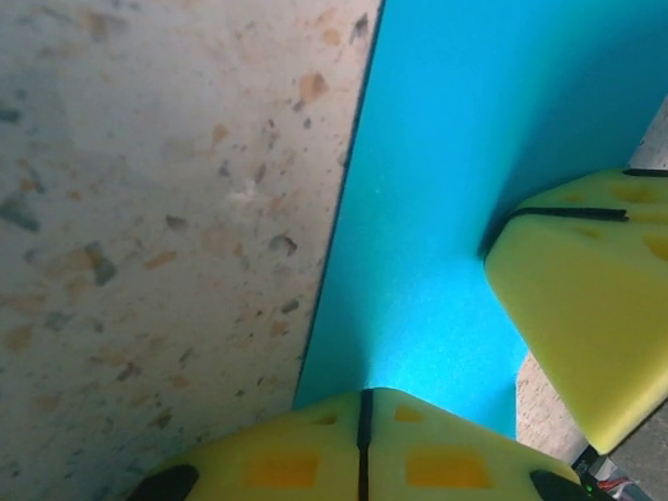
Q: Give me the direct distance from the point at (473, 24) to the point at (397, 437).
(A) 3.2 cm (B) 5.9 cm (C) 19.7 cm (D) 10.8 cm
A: (B)
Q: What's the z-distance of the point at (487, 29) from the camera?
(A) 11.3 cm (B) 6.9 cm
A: (B)
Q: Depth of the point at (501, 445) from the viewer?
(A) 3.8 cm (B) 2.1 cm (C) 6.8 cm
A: (C)
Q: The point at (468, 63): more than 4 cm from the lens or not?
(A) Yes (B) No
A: (A)
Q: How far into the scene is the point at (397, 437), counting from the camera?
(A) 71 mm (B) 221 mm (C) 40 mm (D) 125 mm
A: (A)
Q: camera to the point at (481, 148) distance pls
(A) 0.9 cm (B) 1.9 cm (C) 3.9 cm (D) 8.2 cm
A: (D)
